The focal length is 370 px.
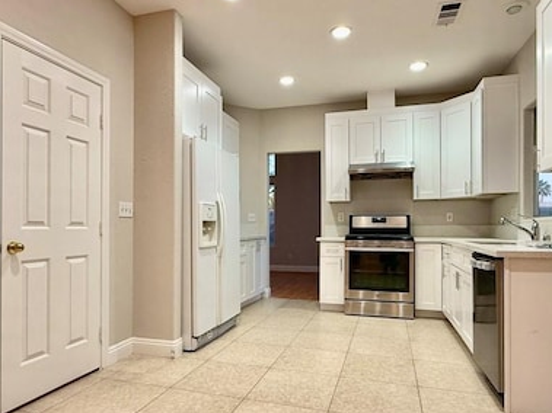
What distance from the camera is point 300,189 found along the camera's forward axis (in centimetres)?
878

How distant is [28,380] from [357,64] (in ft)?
12.7

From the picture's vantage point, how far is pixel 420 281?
405cm

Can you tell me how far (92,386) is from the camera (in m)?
2.30

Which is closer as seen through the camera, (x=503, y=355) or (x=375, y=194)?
(x=503, y=355)

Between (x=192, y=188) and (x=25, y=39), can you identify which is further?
(x=192, y=188)

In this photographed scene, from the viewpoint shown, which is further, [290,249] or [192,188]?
[290,249]

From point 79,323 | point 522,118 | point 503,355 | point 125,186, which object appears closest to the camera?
point 503,355

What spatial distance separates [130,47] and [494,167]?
354 cm

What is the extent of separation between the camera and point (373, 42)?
3.48 metres

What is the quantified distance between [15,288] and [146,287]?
3.26 feet

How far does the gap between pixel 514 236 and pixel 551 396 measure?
6.45ft

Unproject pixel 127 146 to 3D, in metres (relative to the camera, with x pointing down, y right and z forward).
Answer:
(-0.47, -1.17, 2.93)

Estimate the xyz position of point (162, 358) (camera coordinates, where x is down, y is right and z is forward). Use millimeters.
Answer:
(1193, -884, 2795)

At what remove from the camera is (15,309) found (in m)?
2.01

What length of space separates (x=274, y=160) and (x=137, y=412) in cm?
754

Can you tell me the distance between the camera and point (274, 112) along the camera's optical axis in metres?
5.43

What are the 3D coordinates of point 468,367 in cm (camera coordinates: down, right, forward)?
(119, 142, 262)

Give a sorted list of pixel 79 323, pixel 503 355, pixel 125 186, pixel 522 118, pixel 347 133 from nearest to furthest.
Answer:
pixel 503 355 < pixel 79 323 < pixel 125 186 < pixel 522 118 < pixel 347 133

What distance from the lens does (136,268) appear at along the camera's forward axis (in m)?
2.92

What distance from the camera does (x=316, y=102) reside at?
5.19 metres

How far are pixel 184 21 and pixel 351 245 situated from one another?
2.85 metres

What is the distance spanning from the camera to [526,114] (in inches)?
140
